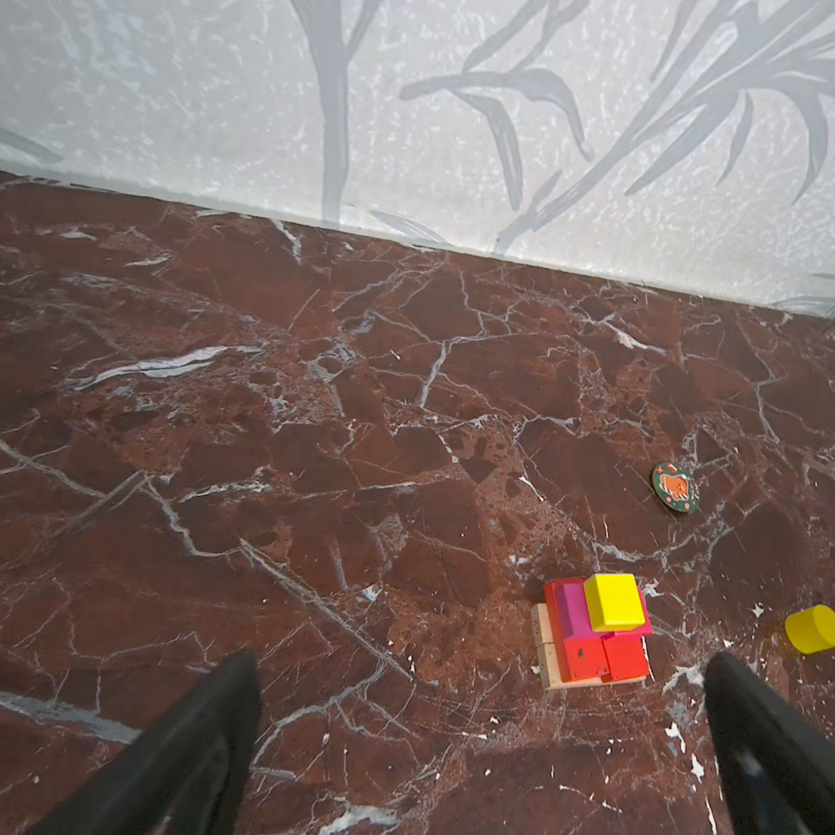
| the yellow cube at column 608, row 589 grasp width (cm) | 3 |
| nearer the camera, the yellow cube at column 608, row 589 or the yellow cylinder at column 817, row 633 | yellow cube |
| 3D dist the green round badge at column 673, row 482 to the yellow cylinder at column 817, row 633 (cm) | 16 |
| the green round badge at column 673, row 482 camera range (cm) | 45 |
